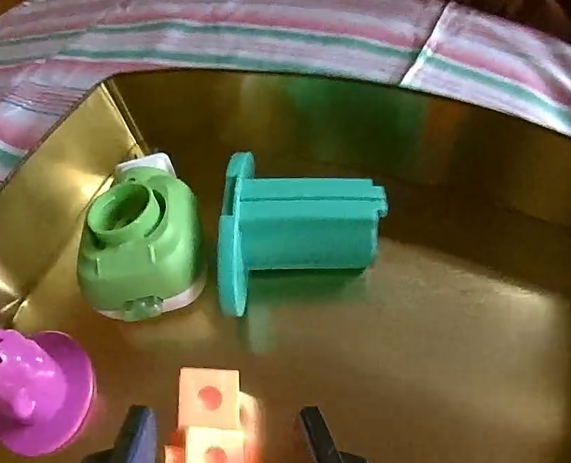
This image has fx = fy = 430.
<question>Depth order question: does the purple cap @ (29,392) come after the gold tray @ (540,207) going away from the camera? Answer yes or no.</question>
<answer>no</answer>
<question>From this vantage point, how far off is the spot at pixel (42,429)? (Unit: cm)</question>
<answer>It's 13.7 centimeters away.</answer>
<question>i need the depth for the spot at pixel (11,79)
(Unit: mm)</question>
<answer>Close to 369 millimeters.</answer>
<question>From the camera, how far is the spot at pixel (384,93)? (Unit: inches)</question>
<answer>6.6 inches.</answer>
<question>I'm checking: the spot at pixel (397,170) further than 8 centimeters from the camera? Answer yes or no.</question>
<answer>yes</answer>
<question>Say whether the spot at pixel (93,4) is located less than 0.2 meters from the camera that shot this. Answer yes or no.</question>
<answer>no</answer>
